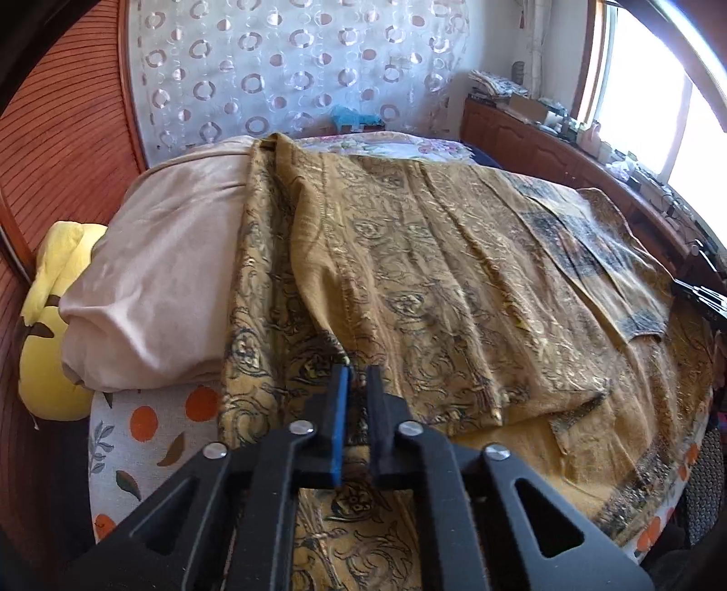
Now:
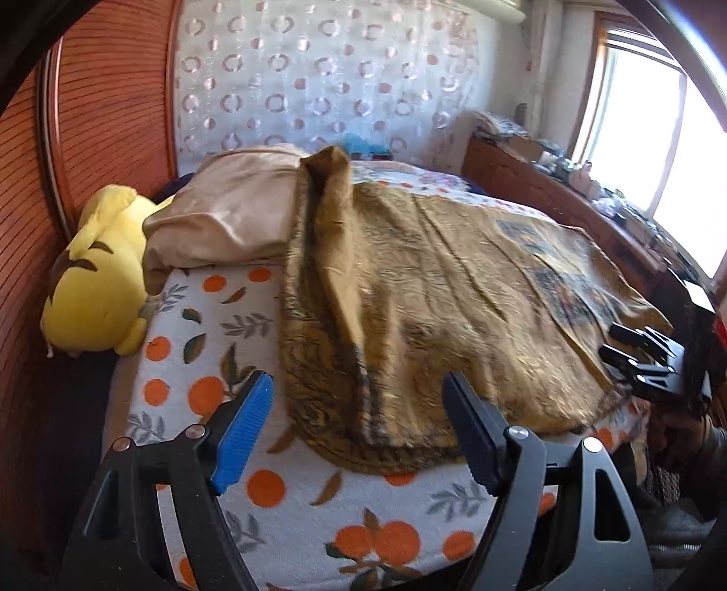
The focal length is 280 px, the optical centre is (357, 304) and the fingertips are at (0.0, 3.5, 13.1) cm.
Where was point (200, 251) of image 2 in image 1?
[109, 376]
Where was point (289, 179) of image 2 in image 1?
[230, 203]
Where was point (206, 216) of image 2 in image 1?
[104, 315]
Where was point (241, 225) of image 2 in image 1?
[153, 328]
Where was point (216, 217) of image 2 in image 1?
[117, 316]
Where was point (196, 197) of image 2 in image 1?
[107, 258]
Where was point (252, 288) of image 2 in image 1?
[194, 433]
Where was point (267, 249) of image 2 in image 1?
[198, 369]
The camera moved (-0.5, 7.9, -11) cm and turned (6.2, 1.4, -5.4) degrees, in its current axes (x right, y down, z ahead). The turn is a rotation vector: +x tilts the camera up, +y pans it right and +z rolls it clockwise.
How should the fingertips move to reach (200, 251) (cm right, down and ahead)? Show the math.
Same point in image 1: (109, 376)
Lens distortion: too large to triangulate
Estimated depth ≈ 20.4 cm
Right of the camera ≈ -13.2 cm
Down from the camera ≈ -4.4 cm
Offset = (right, down, depth) − fingertips = (-13.2, -4.4, 20.4) − (0.0, 3.5, 13.1) = (-13.2, -7.9, 7.3) cm
Between the fingers? no
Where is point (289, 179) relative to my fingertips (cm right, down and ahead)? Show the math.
Same point in image 1: (230, 203)
Lens distortion: noticeable, but triangulation still works here
With the camera's turn undone = (230, 203) rotated by (-6.2, -1.4, 5.4) degrees = (235, 224)
Shift in x = 235 − 289 = -54 px
Pixels from centre = 235 − 357 = -122 px
Depth = (focal length × move right − pixels from centre × move ahead) / shift = (280 × (-0.5) − (-122) × (-11)) / (-54) = (-140 − 1342) / (-54) = -1482 / (-54) = 27.4 cm
Right of the camera ≈ -7.4 cm
Down from the camera ≈ -13.5 cm
Offset = (right, down, depth) − fingertips = (-7.4, -13.5, 27.4) − (0.0, 3.5, 13.1) = (-7.4, -17.0, 14.3) cm
Between the fingers? no
